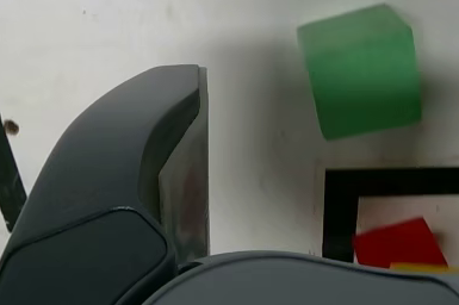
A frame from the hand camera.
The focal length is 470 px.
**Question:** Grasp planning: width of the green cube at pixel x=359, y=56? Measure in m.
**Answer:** 0.039 m

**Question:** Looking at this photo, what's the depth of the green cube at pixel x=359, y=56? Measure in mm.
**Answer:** 175 mm

